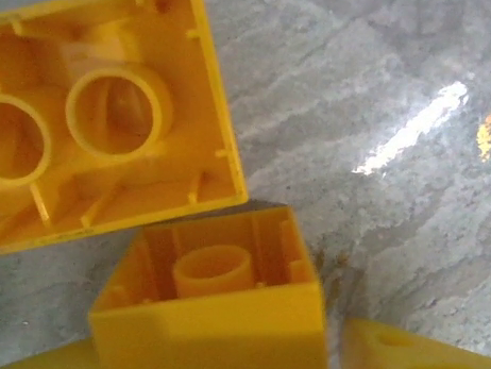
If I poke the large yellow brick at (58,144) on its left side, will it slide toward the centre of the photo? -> yes
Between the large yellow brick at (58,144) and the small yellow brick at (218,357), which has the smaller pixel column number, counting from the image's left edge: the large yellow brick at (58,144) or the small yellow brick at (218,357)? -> the large yellow brick
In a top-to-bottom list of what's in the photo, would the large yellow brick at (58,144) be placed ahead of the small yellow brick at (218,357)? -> yes
